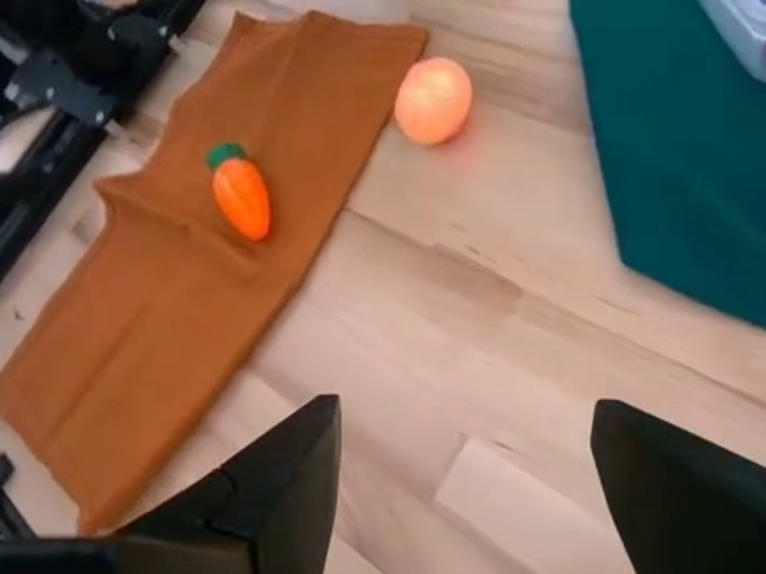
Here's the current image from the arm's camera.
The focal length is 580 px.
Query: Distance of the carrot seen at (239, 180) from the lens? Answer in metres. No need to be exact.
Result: about 0.44 m
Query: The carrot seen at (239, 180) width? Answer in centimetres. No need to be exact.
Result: about 4 cm
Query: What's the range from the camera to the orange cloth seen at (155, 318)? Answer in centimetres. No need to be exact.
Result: about 46 cm
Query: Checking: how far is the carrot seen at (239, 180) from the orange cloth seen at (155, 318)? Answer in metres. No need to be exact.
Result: about 0.13 m
